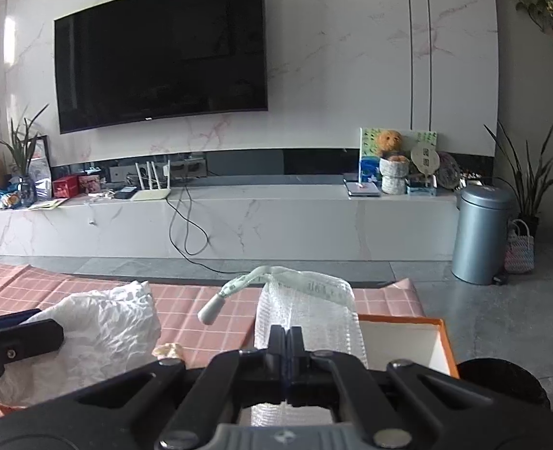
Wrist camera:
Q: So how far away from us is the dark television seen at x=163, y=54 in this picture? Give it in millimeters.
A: 1584 millimeters from the camera.
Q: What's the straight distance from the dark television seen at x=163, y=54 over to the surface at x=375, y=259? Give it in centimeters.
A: Best guess: 143.6 centimeters.
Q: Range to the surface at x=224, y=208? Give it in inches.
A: The surface at x=224, y=208 sits about 65.4 inches away.
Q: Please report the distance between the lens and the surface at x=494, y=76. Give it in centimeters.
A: Roughly 151.9 centimeters from the viewpoint.
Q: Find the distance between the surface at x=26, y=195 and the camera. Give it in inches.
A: It's roughly 72.7 inches from the lens.
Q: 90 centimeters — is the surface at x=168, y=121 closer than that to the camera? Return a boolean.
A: False
